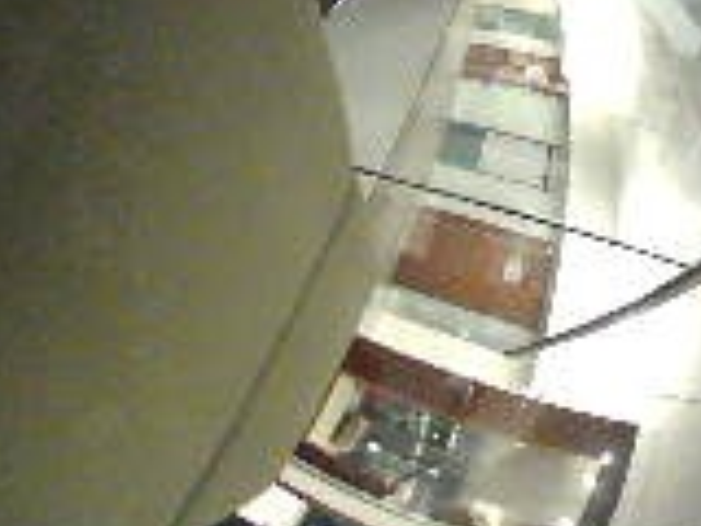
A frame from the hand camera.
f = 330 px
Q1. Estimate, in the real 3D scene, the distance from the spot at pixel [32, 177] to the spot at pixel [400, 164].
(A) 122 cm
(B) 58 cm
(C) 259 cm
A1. (C)

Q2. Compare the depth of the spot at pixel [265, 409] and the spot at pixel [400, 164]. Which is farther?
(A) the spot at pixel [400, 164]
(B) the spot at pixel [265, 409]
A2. (A)

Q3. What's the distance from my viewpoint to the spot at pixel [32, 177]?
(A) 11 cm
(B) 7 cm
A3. (A)

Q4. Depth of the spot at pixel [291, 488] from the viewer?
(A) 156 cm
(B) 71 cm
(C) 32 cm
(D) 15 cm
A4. (A)

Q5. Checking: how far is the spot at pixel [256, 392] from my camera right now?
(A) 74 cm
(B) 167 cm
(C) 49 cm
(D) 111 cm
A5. (C)

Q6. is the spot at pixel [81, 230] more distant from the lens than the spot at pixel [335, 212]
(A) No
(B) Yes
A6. (A)

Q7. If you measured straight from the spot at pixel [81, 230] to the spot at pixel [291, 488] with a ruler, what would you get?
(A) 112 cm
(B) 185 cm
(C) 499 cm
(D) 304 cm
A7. (B)

